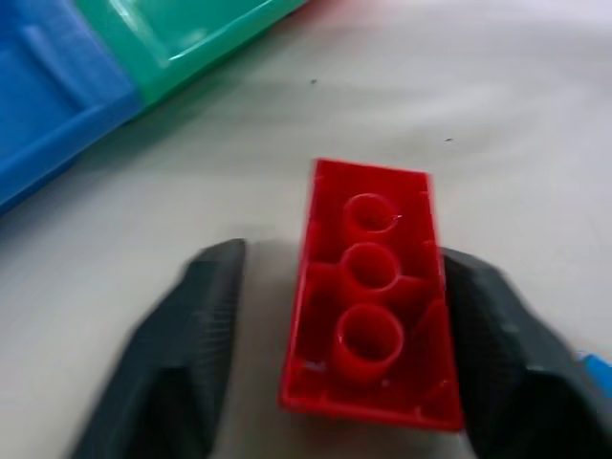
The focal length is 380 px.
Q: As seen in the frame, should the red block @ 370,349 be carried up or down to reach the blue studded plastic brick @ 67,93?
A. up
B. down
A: A. up
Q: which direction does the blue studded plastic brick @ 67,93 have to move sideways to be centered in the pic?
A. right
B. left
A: A. right
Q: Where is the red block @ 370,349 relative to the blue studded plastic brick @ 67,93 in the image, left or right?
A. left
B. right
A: B. right
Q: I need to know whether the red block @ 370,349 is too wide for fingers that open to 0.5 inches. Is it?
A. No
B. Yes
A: B. Yes
